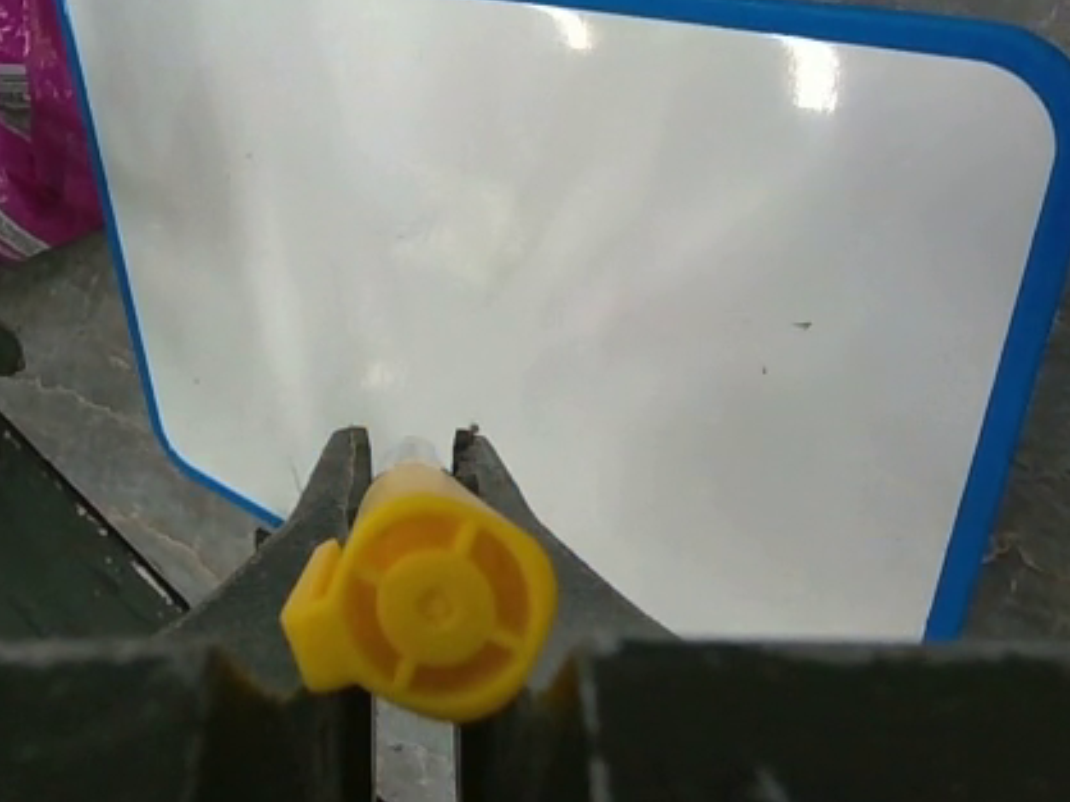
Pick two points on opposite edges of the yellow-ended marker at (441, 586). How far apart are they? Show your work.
Actual span: about 1.5 cm
Edge pixels: (366, 689), (495, 514)
Apparent span = sqrt((495 - 366)^2 + (689 - 514)^2) = 217 px
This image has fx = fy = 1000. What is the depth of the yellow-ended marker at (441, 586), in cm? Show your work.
Depth = focal length * actual span / apparent span = 1000 * 1.5 / 217 = 6.9 cm
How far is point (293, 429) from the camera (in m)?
0.345
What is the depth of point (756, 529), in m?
0.236
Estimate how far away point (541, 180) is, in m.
0.236
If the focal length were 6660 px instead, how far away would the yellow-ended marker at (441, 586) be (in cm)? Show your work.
Depth = focal length * actual span / apparent span = 6660 * 1.5 / 217 = 46.0 cm
